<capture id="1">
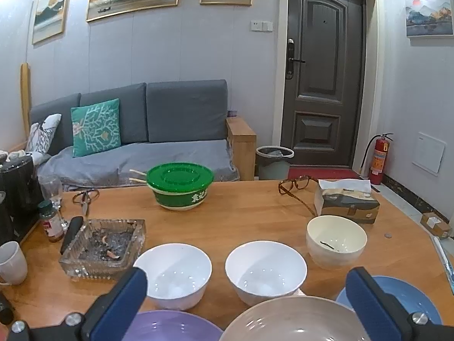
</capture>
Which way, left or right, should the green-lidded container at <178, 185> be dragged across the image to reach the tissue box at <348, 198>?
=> Right.
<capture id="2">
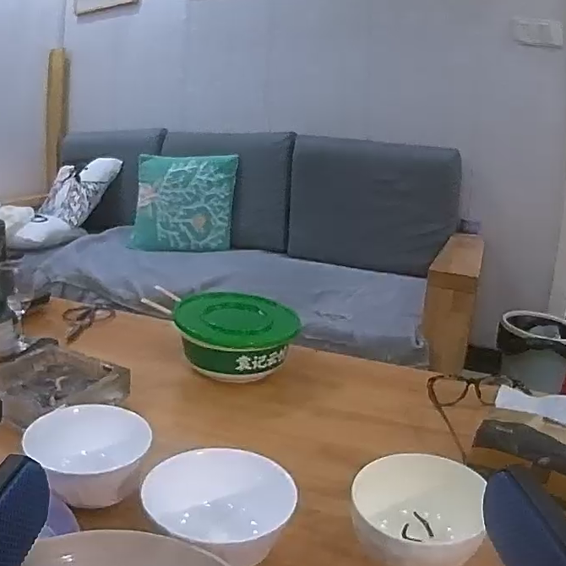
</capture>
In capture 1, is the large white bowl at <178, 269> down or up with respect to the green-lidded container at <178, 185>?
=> Down.
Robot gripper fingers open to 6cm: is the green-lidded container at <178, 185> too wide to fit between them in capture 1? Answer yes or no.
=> Yes.
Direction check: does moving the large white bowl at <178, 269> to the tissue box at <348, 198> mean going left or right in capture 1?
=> Right.
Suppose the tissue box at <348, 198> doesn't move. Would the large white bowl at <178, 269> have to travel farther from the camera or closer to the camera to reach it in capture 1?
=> Farther.
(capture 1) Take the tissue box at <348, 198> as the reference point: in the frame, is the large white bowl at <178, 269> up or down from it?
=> Down.
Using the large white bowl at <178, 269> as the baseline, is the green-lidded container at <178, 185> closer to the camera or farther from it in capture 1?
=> Farther.
